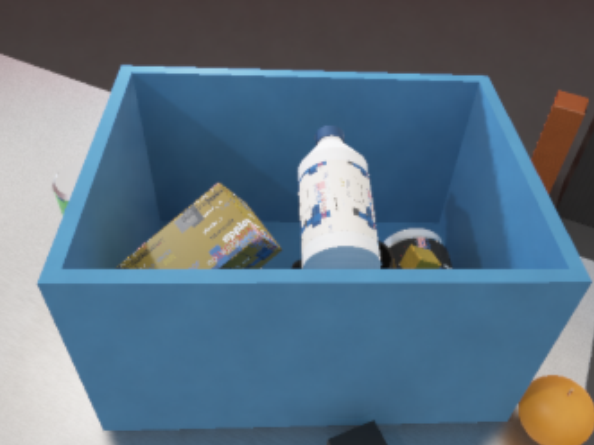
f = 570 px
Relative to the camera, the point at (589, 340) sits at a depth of 25.4 inches.
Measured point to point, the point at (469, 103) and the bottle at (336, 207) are 10.0 inches apart.
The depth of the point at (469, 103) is 25.2 inches.
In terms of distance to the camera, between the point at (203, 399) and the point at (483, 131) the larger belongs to the point at (483, 131).
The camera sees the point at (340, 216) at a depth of 19.0 inches.
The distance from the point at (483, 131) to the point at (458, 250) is 6.1 inches.
